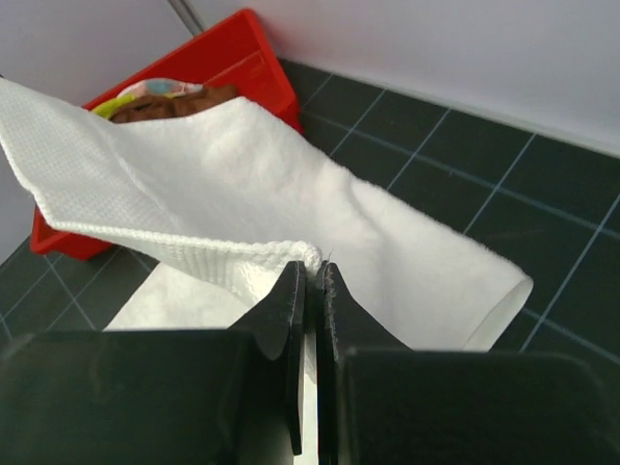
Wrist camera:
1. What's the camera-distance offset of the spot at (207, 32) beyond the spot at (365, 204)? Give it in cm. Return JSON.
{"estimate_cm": 23.9}
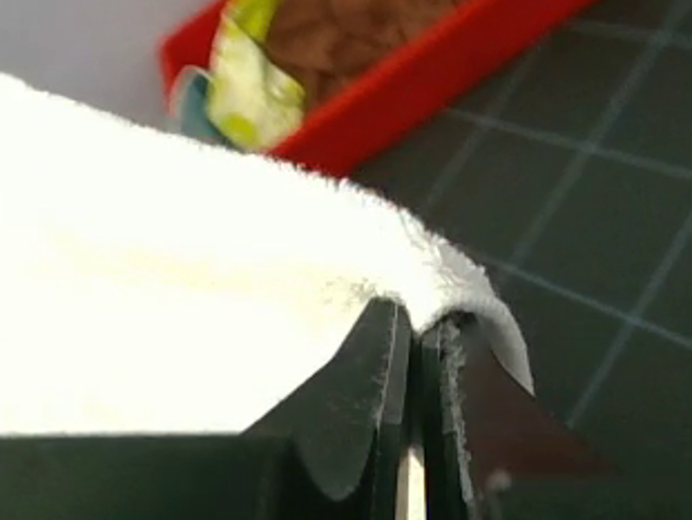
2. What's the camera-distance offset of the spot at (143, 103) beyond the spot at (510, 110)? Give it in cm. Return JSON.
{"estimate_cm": 24.4}
